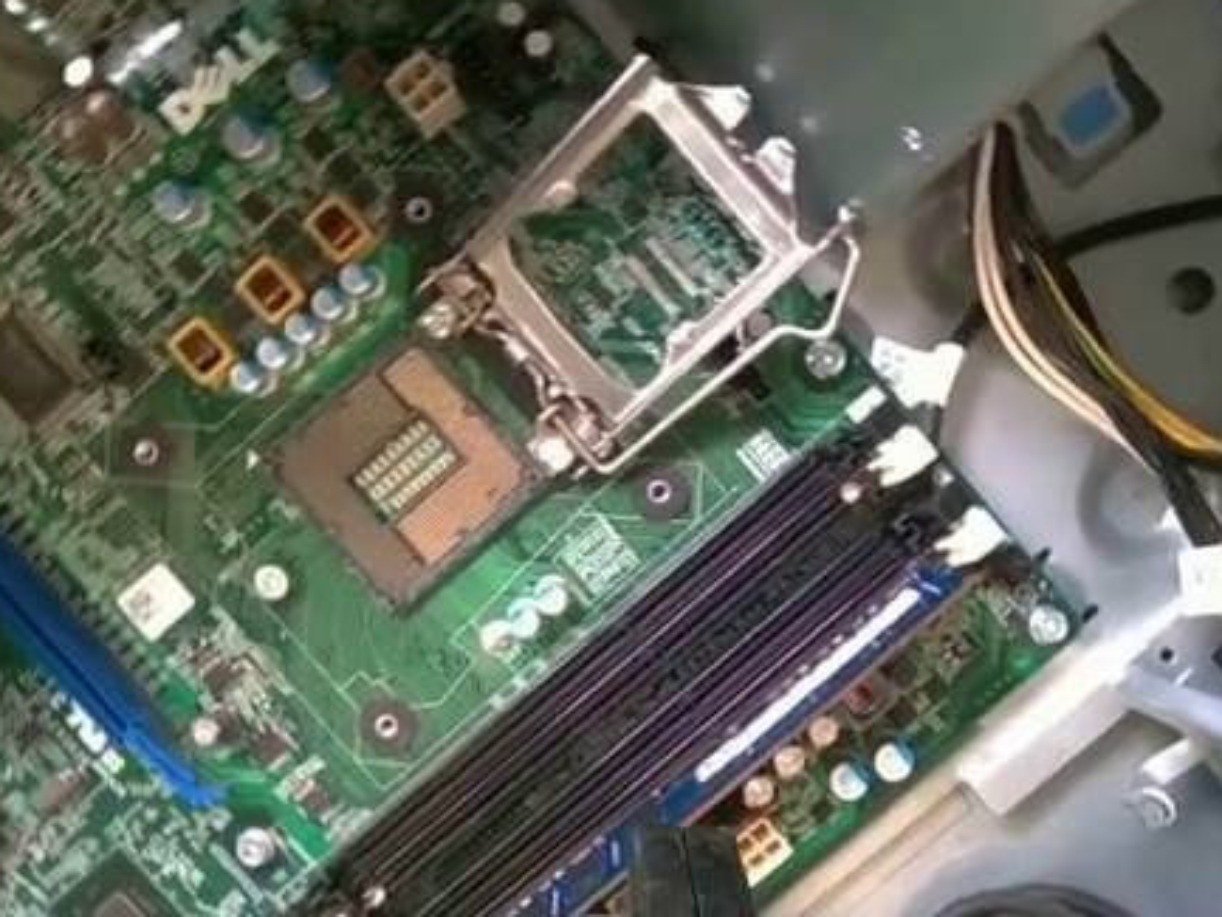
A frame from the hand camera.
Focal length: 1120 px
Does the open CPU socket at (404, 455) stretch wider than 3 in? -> no
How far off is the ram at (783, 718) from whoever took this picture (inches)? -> 8.0 in
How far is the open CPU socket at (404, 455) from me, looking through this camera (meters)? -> 0.227 m
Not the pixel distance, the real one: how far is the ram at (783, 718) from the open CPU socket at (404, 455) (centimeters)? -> 9.2 cm
